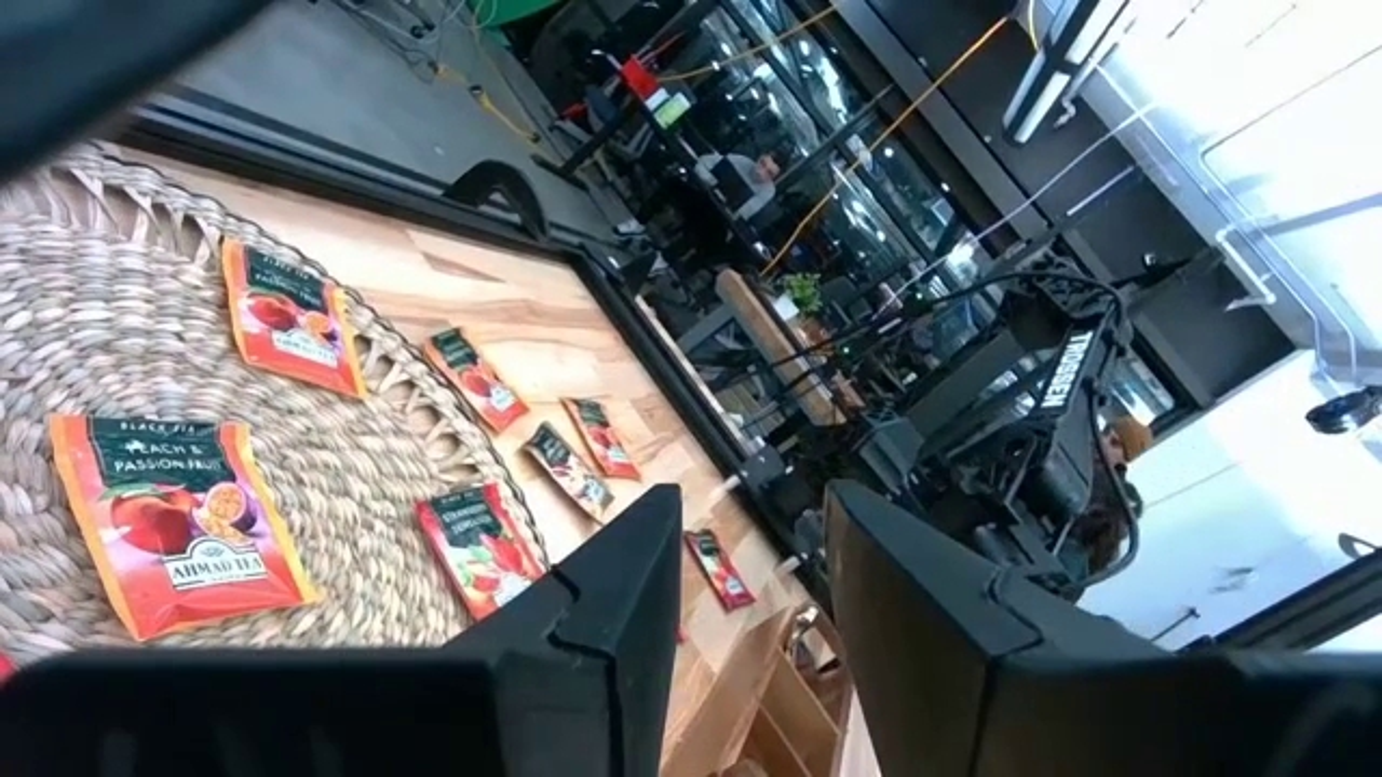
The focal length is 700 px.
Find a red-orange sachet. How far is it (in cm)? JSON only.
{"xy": [184, 529], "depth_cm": 22.1}
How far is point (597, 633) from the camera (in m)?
0.062
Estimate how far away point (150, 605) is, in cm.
19.9
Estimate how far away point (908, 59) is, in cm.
357.5
